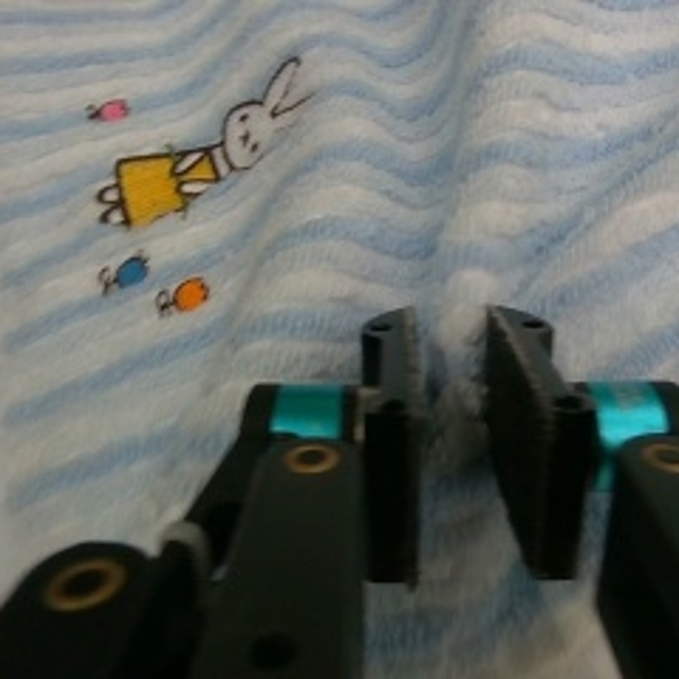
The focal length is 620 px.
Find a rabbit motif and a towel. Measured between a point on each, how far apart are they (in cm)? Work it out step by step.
Rabbit motif: pixel (165, 179), depth ≈ 14.3 cm
Towel: pixel (671, 173), depth ≈ 10.3 cm
Difference across the image ≈ 10.0 cm
Depth difference = 14.3 - 10.3 = 4.0 cm
Distance = √(difference across the image² + depth difference²) = √(10.0² + 4.0²) = 10.8 cm
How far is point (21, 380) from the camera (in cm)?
10.8
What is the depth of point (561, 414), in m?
0.071
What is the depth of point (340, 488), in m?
0.061
